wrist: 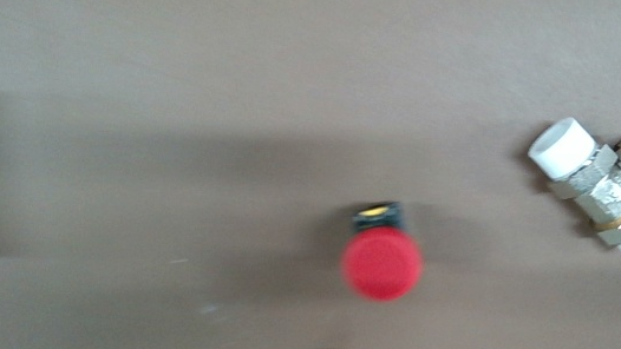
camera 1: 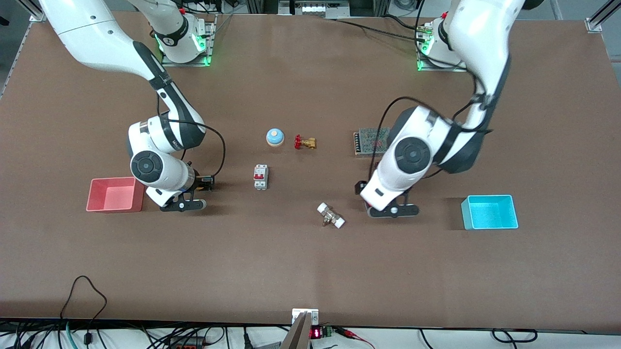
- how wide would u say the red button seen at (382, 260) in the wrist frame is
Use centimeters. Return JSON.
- {"estimate_cm": 4.0}
